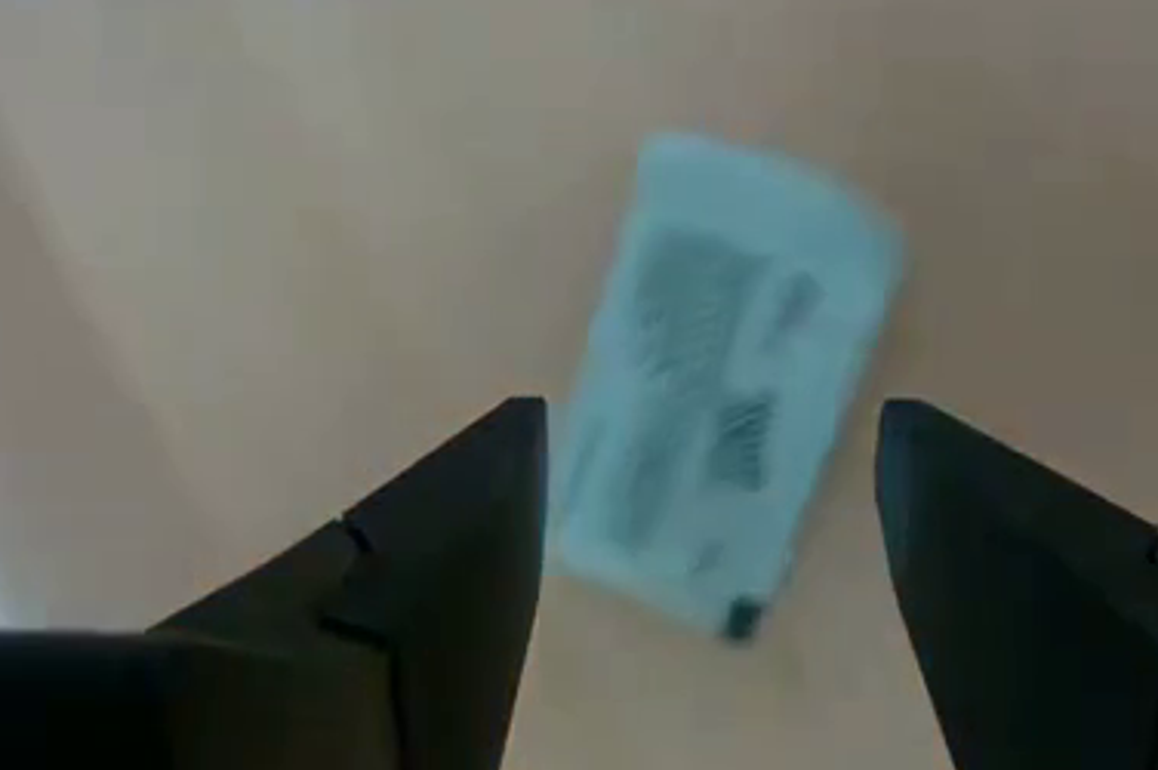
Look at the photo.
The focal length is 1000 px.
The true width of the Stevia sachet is 35 millimeters.
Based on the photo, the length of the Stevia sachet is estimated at 63 millimeters.
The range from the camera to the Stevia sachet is 131 millimeters.
